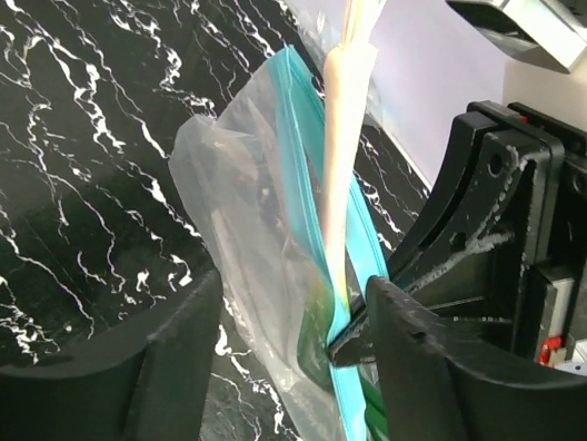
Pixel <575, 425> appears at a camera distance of 0.044 metres.
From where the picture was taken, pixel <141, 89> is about 0.530 metres away.
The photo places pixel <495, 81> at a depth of 0.640 metres.
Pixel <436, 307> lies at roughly 0.187 metres from the camera.
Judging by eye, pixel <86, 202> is 0.452 metres from the camera.
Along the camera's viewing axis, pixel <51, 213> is 0.432 metres out.
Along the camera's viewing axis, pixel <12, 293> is 0.392 metres out.
